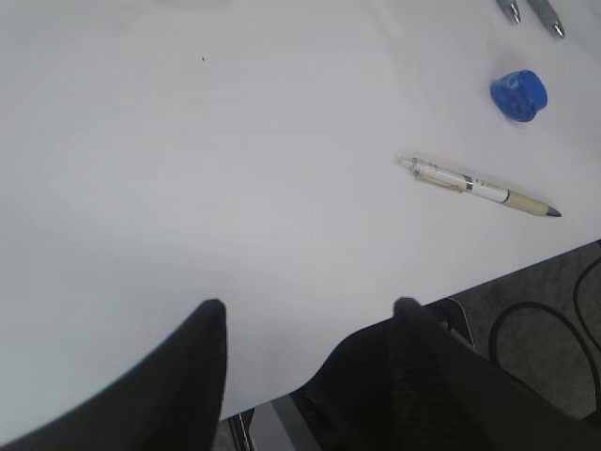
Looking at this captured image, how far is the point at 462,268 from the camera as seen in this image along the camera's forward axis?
37.5cm

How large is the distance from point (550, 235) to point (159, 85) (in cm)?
33.8

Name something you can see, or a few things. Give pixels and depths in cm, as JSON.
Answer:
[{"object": "cream pen", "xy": [480, 186], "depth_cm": 37.3}, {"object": "blue pencil sharpener", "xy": [519, 95], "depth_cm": 36.8}]

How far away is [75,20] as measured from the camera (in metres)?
0.324

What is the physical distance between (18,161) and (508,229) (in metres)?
0.371

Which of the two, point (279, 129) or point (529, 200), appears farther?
point (529, 200)

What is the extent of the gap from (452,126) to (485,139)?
0.031 m

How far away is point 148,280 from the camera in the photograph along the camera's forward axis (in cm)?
32.1

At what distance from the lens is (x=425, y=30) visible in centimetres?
38.2

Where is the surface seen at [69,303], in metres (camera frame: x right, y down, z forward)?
(-0.154, 0.062, 0.310)

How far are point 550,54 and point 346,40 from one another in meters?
0.187

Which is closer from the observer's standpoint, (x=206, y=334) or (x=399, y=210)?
(x=206, y=334)

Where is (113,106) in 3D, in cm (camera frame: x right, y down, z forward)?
(-13.1, -7.2, 32.5)

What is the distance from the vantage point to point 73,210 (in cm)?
31.4

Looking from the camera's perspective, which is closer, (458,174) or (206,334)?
(206,334)

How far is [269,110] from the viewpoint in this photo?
0.349m

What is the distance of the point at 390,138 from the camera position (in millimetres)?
369

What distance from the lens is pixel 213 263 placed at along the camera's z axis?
332 mm
